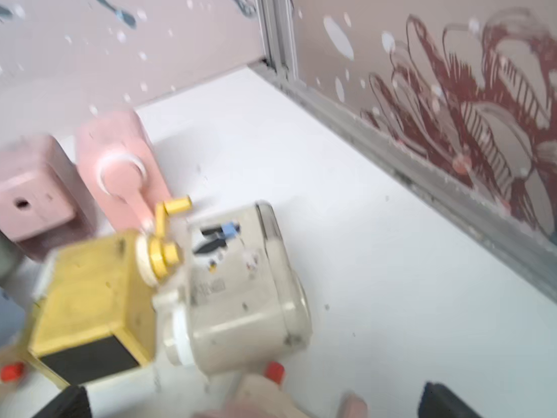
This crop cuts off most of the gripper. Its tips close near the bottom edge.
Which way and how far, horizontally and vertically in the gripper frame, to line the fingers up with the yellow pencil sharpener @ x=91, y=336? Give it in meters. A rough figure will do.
left: 0.09 m, down: 0.05 m
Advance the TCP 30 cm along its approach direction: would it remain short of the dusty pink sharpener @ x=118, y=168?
no
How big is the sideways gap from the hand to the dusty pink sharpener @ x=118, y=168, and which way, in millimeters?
left: 101 mm
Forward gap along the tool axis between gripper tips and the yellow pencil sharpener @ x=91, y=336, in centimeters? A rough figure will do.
7 cm
